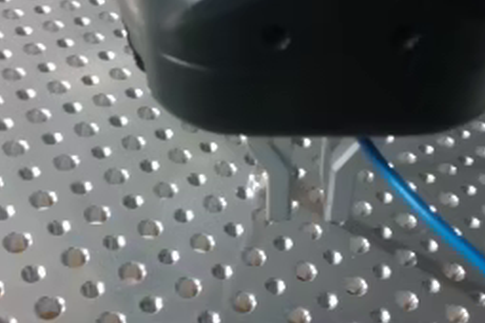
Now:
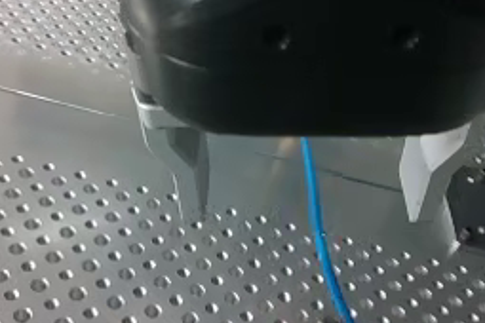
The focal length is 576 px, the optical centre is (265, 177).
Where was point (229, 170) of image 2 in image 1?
out of view
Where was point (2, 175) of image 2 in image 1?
out of view
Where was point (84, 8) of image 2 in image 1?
out of view
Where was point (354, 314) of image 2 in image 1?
hidden
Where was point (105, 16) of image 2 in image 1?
out of view
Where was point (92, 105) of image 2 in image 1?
out of view
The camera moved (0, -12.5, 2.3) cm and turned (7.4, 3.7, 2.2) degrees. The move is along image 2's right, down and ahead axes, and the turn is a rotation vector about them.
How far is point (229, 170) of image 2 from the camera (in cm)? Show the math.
In image 1: out of view, so can't triangulate
Depth by eye ≈ 41.3 cm
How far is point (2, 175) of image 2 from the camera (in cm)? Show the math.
In image 1: out of view, so can't triangulate
Depth by eye ≈ 35.6 cm
